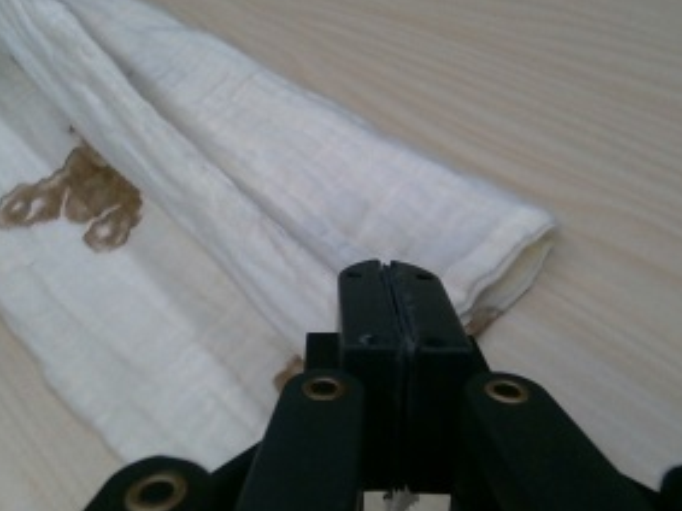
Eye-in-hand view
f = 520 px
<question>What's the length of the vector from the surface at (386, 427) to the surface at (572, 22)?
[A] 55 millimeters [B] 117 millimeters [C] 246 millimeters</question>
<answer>C</answer>
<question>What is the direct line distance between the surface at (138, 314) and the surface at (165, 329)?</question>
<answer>12 millimeters.</answer>
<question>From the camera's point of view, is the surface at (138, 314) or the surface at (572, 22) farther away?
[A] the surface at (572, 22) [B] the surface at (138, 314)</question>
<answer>A</answer>
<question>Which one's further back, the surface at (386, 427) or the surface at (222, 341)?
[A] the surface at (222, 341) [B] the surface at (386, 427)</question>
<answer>A</answer>
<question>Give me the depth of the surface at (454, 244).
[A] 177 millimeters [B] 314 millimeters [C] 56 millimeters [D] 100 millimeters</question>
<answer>A</answer>
